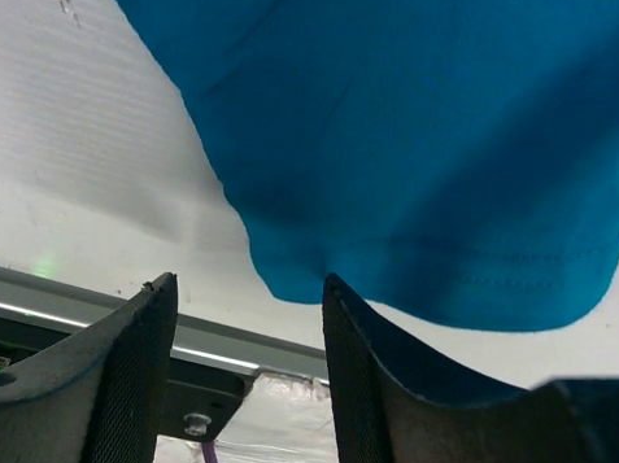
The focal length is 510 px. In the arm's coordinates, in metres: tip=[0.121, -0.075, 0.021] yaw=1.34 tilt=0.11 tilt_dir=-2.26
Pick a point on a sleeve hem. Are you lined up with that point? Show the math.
Sleeve hem: at (296, 280)
Spot straight below the gripper: (251, 263)
Error right in the picture ≈ 0.015 m
Error up in the picture ≈ -0.006 m
Picture right, in the arm's axes = (cos(yaw), sin(yaw)) = (cos(1.34), sin(1.34)) = (0.229, 0.973)
Picture up, in the arm's axes = (-sin(yaw), cos(yaw)) = (-0.973, 0.229)
Move = error right * picture right + error up * picture up = 0.015 * (0.229, 0.973) + (-0.006) * (-0.973, 0.229) = (0.009, 0.013) m
Goal = tip + move = (0.121, -0.075) + (0.009, 0.013) = (0.130, -0.062) m
Length of the move = sqrt(0.009^2 + 0.013^2) = 0.016 m
Lined up (within 0.02 m)? 0.016 < 0.02, so yes
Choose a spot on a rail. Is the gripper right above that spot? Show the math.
Rail: at (4, 280)
Spot straight below the gripper: (251, 263)
Error right in the picture ≈ -0.093 m
Error up in the picture ≈ -0.026 m
Picture right, in the arm's axes = (cos(yaw), sin(yaw)) = (cos(1.34), sin(1.34)) = (0.229, 0.973)
Picture up, in the arm's axes = (-sin(yaw), cos(yaw)) = (-0.973, 0.229)
Move = error right * picture right + error up * picture up = -0.093 * (0.229, 0.973) + (-0.026) * (-0.973, 0.229) = (0.004, -0.096) m
Goal = tip + move = (0.121, -0.075) + (0.004, -0.096) = (0.125, -0.171) m
Length of the move = sqrt(0.004^2 + (-0.096)^2) = 0.096 m
Lined up (within 0.02 m)? 0.096 >= 0.02, so no
